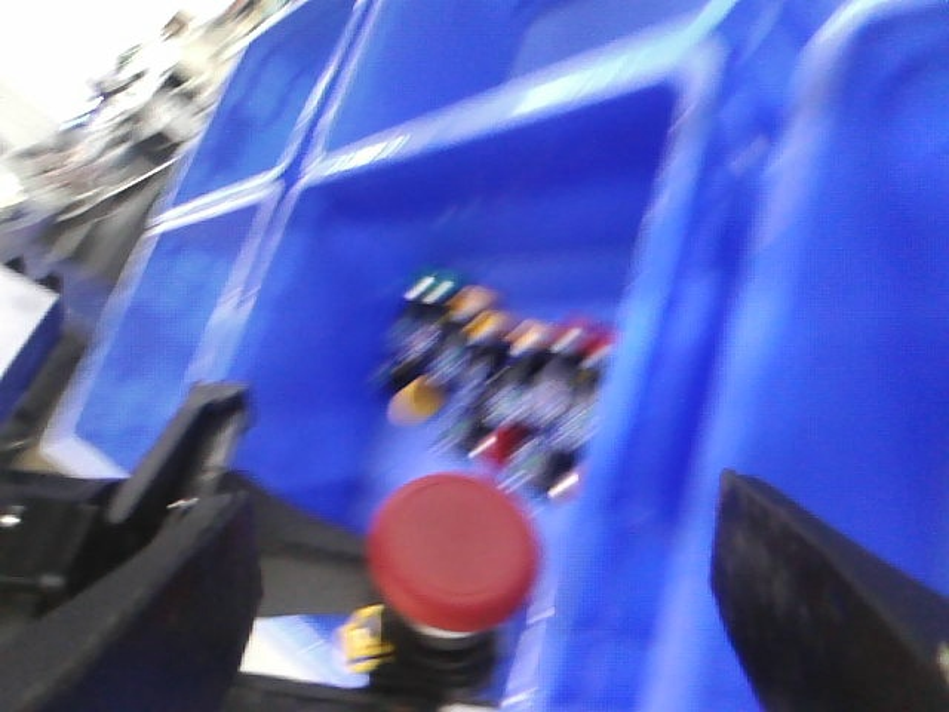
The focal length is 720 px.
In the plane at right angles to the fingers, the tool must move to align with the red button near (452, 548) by 0.6 centimeters left and 2.4 centimeters down.
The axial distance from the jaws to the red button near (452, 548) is 3.0 centimeters.
